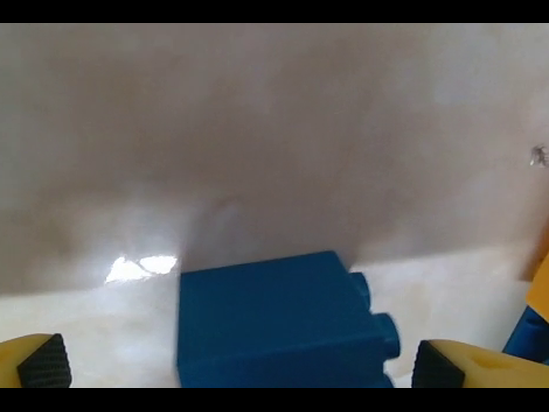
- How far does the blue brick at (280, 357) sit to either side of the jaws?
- right 0.7 cm
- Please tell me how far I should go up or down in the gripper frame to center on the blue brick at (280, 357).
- up 1.0 cm
